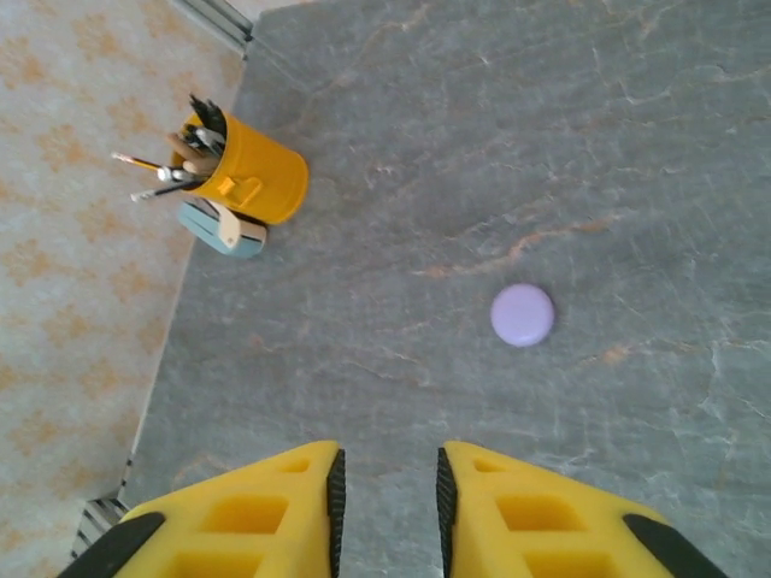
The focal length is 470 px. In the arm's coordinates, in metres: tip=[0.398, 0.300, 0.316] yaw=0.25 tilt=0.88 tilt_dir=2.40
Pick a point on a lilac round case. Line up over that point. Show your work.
Lilac round case: at (522, 316)
Going straight down, the gripper lands at: (619, 418)
Gap right in the picture ≈ -0.058 m
Gap up in the picture ≈ 0.077 m
Picture right, in the arm's axes = (cos(yaw), sin(yaw)) = (cos(0.25), sin(0.25)) = (0.969, 0.247)
Picture up, in the arm's axes = (-sin(yaw), cos(yaw)) = (-0.247, 0.969)
Move = gap right × picture right + gap up × picture up = -0.058 × (0.969, 0.247) + 0.077 × (-0.247, 0.969) = (-0.075, 0.060) m
Goal = tip + move = (0.398, 0.300) + (-0.075, 0.060) = (0.323, 0.360) m
Length of the move = √((-0.075)² + 0.060²) = 0.096 m
Lined up before moving (within 0.02 m)? 0.096 ≥ 0.02, so no
